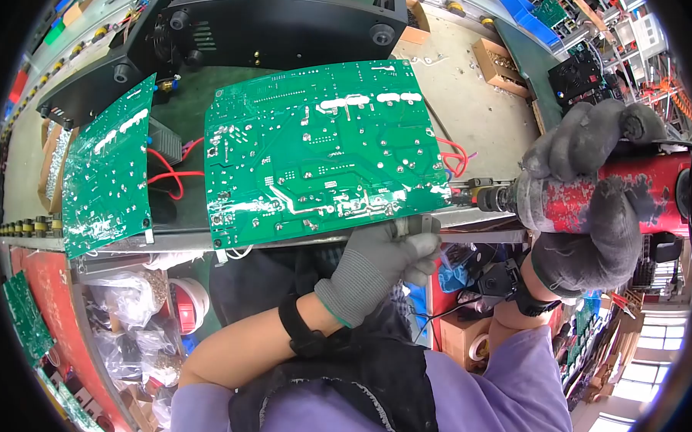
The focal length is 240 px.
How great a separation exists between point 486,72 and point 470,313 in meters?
0.751

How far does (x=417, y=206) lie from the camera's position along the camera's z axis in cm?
20.5

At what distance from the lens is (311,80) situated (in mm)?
207

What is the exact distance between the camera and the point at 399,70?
214mm

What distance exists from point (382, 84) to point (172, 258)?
0.668m

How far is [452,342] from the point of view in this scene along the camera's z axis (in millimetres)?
739

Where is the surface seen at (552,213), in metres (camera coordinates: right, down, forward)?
(0.108, 0.000, 0.087)

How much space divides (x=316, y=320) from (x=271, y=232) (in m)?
0.089

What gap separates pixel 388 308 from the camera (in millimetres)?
365

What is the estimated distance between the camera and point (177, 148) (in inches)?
8.27

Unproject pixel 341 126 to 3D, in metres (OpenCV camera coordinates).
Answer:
(-0.004, -0.082, 0.205)

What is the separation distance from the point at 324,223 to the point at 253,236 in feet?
0.212

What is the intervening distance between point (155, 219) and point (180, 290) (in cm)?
74.9

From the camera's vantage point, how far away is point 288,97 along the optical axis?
20.4 centimetres

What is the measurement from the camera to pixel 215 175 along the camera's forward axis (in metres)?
0.194

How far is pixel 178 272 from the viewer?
35.15 inches

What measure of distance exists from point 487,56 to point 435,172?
0.527 meters

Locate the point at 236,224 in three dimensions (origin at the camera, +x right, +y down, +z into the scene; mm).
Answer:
(-97, 8, 194)
